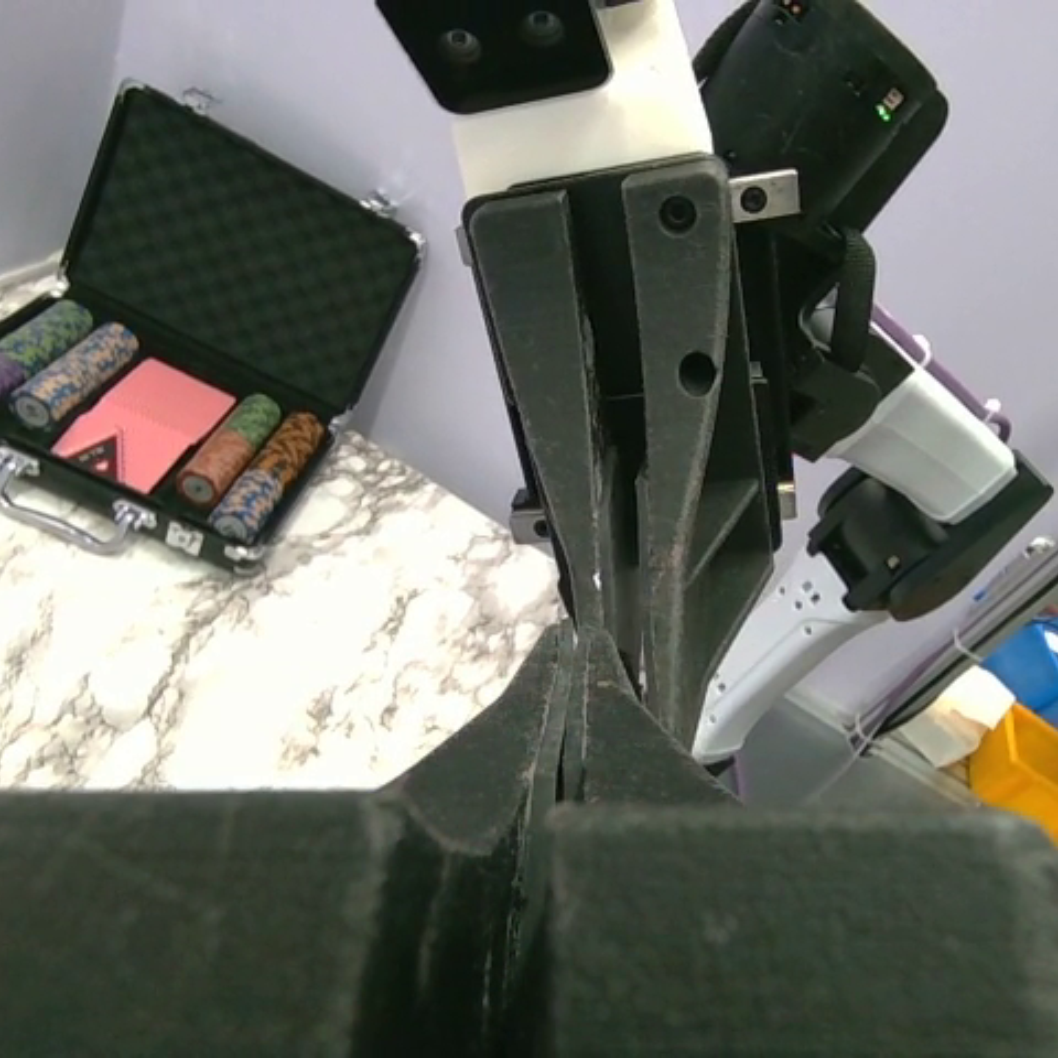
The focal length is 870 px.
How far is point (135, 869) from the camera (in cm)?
3.2
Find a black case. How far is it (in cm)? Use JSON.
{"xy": [252, 276], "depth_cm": 84.5}
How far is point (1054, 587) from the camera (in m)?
0.84
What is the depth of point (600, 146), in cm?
19.7
